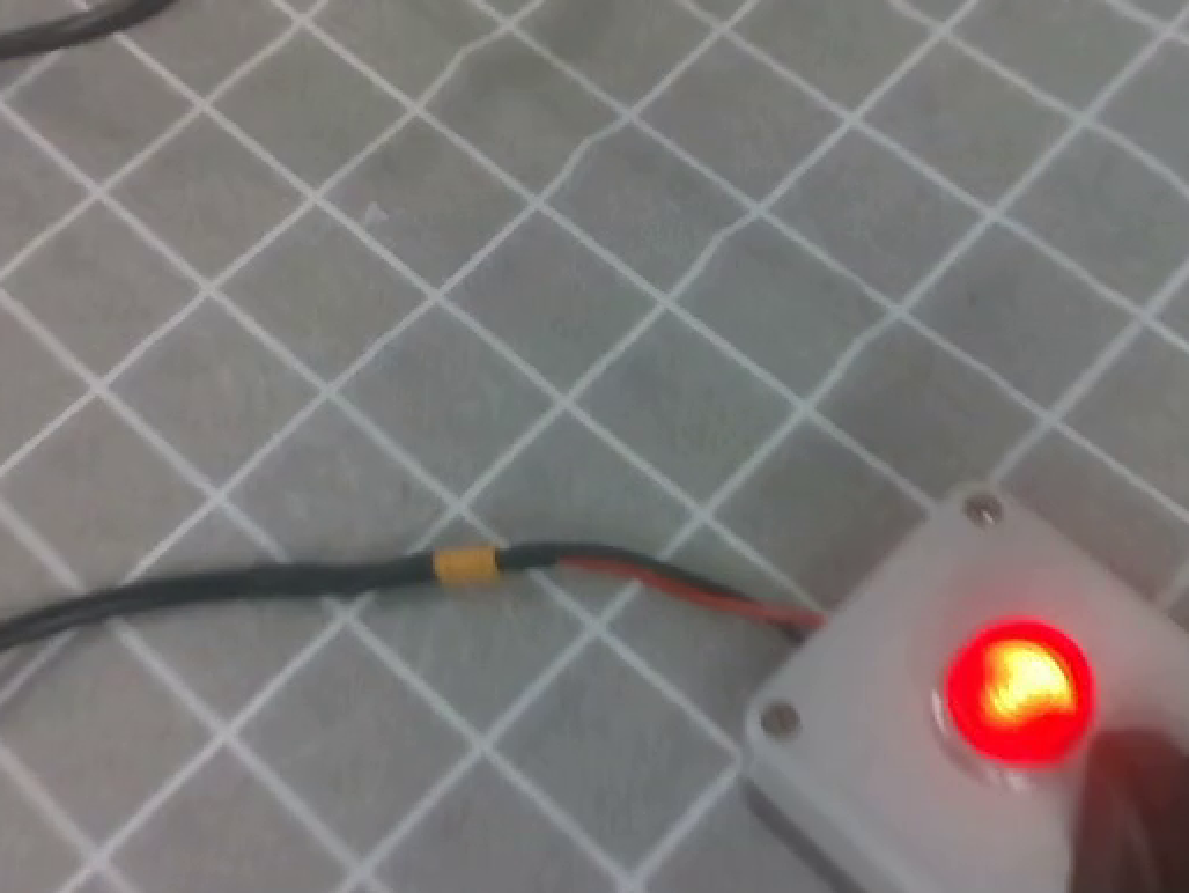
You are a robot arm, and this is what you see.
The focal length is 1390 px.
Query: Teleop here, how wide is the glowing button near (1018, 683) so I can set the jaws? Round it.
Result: Roughly 3 centimeters.
